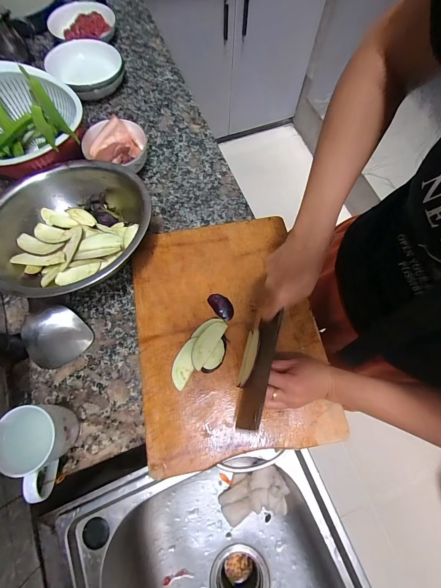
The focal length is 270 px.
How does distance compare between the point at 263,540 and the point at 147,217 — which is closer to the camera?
the point at 147,217

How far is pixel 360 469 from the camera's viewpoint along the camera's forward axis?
3.540ft

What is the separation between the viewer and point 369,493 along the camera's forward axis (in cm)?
105.0

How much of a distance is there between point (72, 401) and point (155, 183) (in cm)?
43.9

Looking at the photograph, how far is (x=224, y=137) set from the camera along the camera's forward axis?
153.6 centimetres

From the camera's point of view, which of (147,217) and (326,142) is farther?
(147,217)

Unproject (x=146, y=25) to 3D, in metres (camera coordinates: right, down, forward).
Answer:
(-0.202, -0.738, 0.742)

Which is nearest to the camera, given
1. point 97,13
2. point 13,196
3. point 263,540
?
point 13,196

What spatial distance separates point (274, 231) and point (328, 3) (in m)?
1.28

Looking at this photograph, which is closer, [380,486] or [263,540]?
[263,540]

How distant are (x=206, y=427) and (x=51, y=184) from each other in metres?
0.50

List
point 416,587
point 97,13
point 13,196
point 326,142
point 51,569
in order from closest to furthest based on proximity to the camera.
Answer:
point 326,142 → point 51,569 → point 13,196 → point 97,13 → point 416,587

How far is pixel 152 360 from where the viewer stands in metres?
0.43

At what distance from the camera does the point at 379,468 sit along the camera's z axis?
3.517 ft

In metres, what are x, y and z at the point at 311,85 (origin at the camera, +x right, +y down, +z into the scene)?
(0.447, -1.030, 1.332)

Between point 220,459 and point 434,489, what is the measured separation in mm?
1148

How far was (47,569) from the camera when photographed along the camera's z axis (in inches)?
14.24

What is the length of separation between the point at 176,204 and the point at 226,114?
4.226 ft

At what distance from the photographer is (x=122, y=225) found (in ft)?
1.66

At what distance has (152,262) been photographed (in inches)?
19.11

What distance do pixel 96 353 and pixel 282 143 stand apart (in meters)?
1.59

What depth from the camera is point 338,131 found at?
299mm

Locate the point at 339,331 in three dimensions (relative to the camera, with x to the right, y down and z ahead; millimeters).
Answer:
(194, 60, 438)
